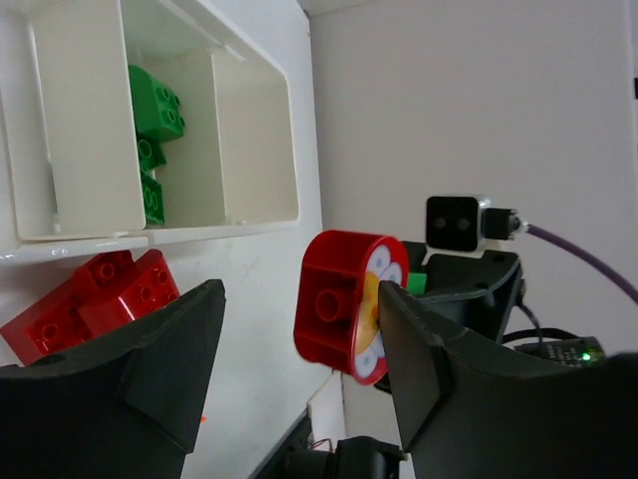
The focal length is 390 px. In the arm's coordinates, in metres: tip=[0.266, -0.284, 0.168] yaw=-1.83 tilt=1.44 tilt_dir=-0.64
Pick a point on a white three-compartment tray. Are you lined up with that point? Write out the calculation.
White three-compartment tray: at (72, 202)
Going straight down, the gripper lands at: (7, 306)
Gap right in the picture ~ 0.008 m
Gap up in the picture ~ 0.059 m
Picture right, in the arm's axes = (cos(yaw), sin(yaw)) = (cos(-1.83), sin(-1.83)) = (-0.256, -0.967)
Picture up, in the arm's axes = (-sin(yaw), cos(yaw)) = (0.967, -0.256)
Move = gap right * picture right + gap up * picture up = 0.008 * (-0.256, -0.967) + 0.059 * (0.967, -0.256) = (0.055, -0.023) m
Target = tip + move = (0.266, -0.284) + (0.055, -0.023) = (0.321, -0.307) m
Distance to move = sqrt(0.055**2 + (-0.023)**2) = 0.060 m
Lined up (within 0.02 m)? 0.060 >= 0.02, so no
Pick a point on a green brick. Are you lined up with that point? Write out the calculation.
Green brick: at (152, 157)
Going straight down, the gripper lands at: (7, 306)
Gap right in the picture ~ 0.068 m
Gap up in the picture ~ 0.118 m
Picture right, in the arm's axes = (cos(yaw), sin(yaw)) = (cos(-1.83), sin(-1.83)) = (-0.256, -0.967)
Picture up, in the arm's axes = (-sin(yaw), cos(yaw)) = (0.967, -0.256)
Move = gap right * picture right + gap up * picture up = 0.068 * (-0.256, -0.967) + 0.118 * (0.967, -0.256) = (0.097, -0.096) m
Target = tip + move = (0.266, -0.284) + (0.097, -0.096) = (0.363, -0.380) m
Distance to move = sqrt(0.097**2 + (-0.096)**2) = 0.136 m
Lined up (within 0.02 m)? 0.136 >= 0.02, so no
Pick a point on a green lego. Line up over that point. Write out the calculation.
Green lego: at (160, 122)
Going straight down, the gripper lands at: (7, 306)
Gap right in the picture ~ 0.044 m
Gap up in the picture ~ 0.127 m
Picture right, in the arm's axes = (cos(yaw), sin(yaw)) = (cos(-1.83), sin(-1.83)) = (-0.256, -0.967)
Picture up, in the arm's axes = (-sin(yaw), cos(yaw)) = (0.967, -0.256)
Move = gap right * picture right + gap up * picture up = 0.044 * (-0.256, -0.967) + 0.127 * (0.967, -0.256) = (0.112, -0.075) m
Target = tip + move = (0.266, -0.284) + (0.112, -0.075) = (0.378, -0.359) m
Distance to move = sqrt(0.112**2 + (-0.075)**2) = 0.135 m
Already lined up (within 0.02 m)? 0.135 >= 0.02, so no
